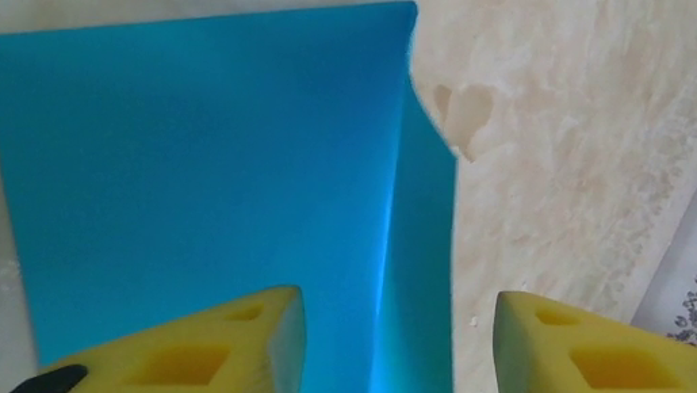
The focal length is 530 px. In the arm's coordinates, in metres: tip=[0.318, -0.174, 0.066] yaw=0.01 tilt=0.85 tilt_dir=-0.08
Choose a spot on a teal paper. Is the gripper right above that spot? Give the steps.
Teal paper: at (195, 164)
Spot straight below the gripper: (235, 196)
Error right in the image ~ -0.007 m
Error up in the image ~ 0.012 m
Image right, in the arm's axes = (cos(yaw), sin(yaw)) = (cos(0.01), sin(0.01)) = (1.000, 0.010)
Image up, in the arm's axes = (-sin(yaw), cos(yaw)) = (-0.010, 1.000)
Move = error right * image right + error up * image up = -0.007 * (1.000, 0.010) + 0.012 * (-0.010, 1.000) = (-0.007, 0.012) m
Goal = tip + move = (0.318, -0.174) + (-0.007, 0.012) = (0.311, -0.162) m
Distance to move = sqrt((-0.007)**2 + 0.012**2) = 0.014 m
Lined up (within 0.02 m)? 0.014 < 0.02, so yes
